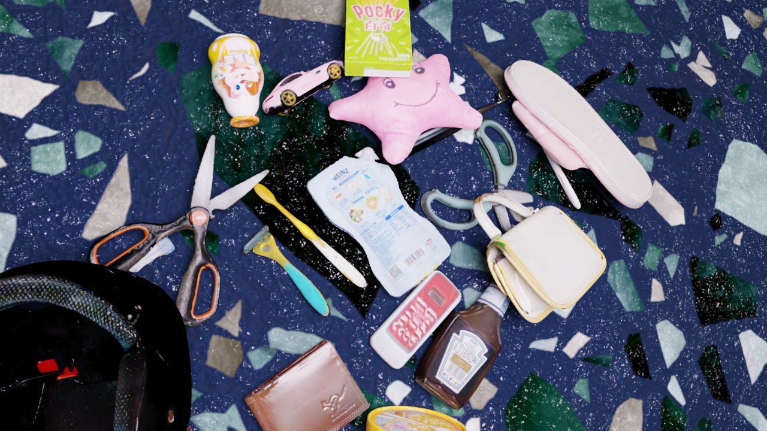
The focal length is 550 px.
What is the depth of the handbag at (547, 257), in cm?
73.3
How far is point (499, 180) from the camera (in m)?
0.765
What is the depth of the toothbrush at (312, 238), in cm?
70.1
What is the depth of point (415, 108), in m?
0.691
